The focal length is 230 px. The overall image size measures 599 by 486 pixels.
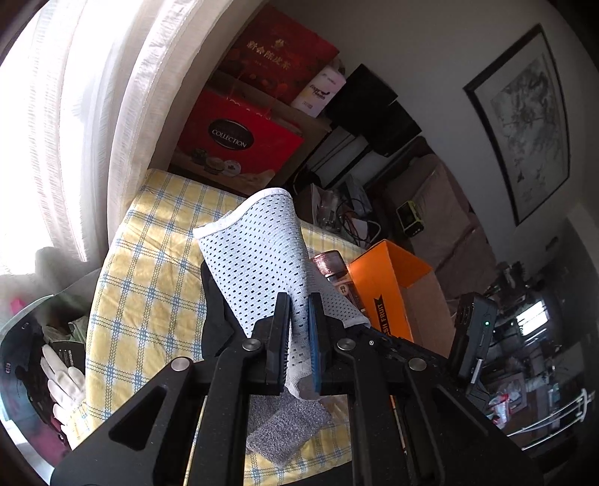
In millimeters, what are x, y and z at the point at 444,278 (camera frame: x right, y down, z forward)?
(1035, 262, 1374)

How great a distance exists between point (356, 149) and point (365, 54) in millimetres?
471

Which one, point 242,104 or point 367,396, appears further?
point 242,104

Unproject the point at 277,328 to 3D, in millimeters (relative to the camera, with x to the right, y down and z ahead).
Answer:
(-8, 36, 91)

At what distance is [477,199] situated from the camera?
1284 millimetres

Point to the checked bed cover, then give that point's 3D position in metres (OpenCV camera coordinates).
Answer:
[149, 269], at (-0.162, 0.031, 0.214)

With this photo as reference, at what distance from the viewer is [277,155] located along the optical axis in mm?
560

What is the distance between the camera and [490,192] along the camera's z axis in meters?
1.24

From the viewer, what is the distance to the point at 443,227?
106.8cm

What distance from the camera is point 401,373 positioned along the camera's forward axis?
0.07 meters

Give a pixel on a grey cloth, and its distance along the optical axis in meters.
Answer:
(288, 429), 0.161 meters

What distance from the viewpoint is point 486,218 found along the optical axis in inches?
56.32

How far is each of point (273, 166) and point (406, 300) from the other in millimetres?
492

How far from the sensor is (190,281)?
9.48 inches

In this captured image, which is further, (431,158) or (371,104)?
(431,158)

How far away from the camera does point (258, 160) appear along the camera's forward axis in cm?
56.8

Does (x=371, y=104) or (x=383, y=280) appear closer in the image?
(x=383, y=280)

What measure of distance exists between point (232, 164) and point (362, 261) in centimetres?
40.2

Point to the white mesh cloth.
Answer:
[258,254]

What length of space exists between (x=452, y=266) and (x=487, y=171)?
0.71 m
